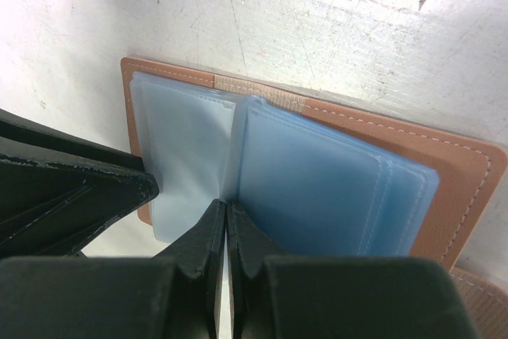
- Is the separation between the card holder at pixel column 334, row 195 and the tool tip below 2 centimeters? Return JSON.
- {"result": false}
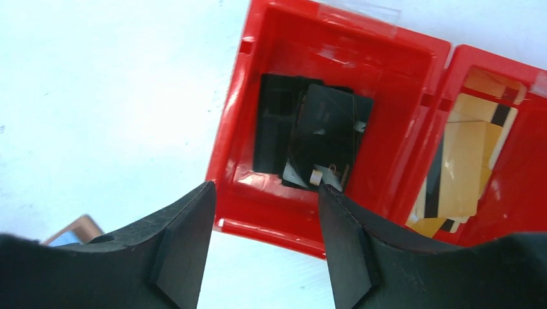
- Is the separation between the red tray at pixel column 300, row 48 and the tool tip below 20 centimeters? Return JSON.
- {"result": true}
